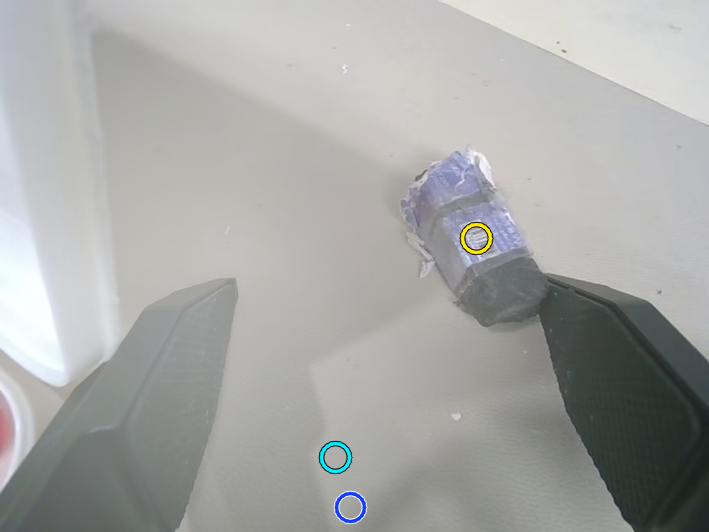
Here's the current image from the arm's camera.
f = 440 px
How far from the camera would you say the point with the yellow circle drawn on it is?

It's 3.6 in away.

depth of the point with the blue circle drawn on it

Estimated at 3.2 in.

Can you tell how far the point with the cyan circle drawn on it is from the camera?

It's about 3.3 in away.

